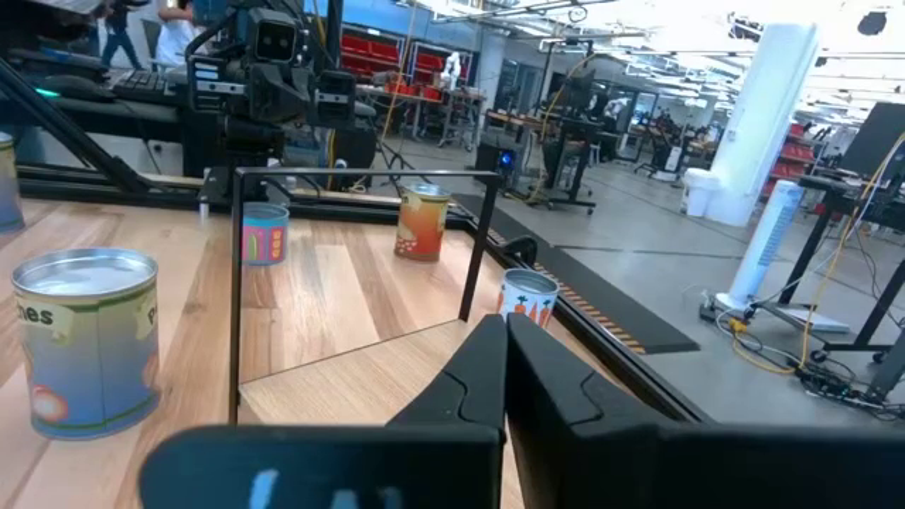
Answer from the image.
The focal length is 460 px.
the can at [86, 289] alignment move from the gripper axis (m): left 0.220, down 0.052
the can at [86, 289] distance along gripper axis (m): 0.139
